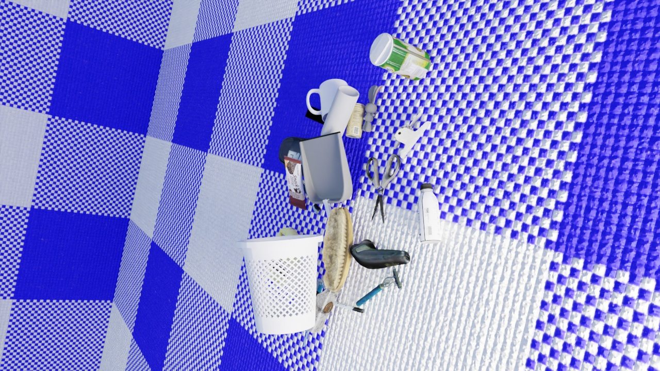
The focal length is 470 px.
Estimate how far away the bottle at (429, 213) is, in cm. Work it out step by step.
Edges: (428, 183), (431, 242)
Real size across the view ≈ 11.6 cm
Size in the image = √((431 − 428)² + (242 − 183)²) = 59 px
Distance from the camera = focal length × real size / size in the image = 470 × 11.6 / 59 = 92.4 cm
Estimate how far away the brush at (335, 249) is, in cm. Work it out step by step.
Edges: (341, 207), (333, 292)
Real size across the view ≈ 19.3 cm
Size in the image = √((341 − 333)² + (292 − 207)²) = 85 px
Distance from the camera = focal length × real size / size in the image = 470 × 19.3 / 85 = 106.7 cm
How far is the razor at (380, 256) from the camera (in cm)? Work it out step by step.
Edges: (351, 245), (407, 263)
Real size across the view ≈ 12.6 cm
Size in the image = √((407 − 351)² + (263 − 245)²) = 59 px
Distance from the camera = focal length × real size / size in the image = 470 × 12.6 / 59 = 100.4 cm
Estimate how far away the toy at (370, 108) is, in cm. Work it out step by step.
Edges: (375, 85), (366, 132)
Real size across the view ≈ 11.3 cm
Size in the image = √((375 − 366)² + (132 − 85)²) = 48 px
Distance from the camera = focal length × real size / size in the image = 470 × 11.3 / 48 = 110.6 cm
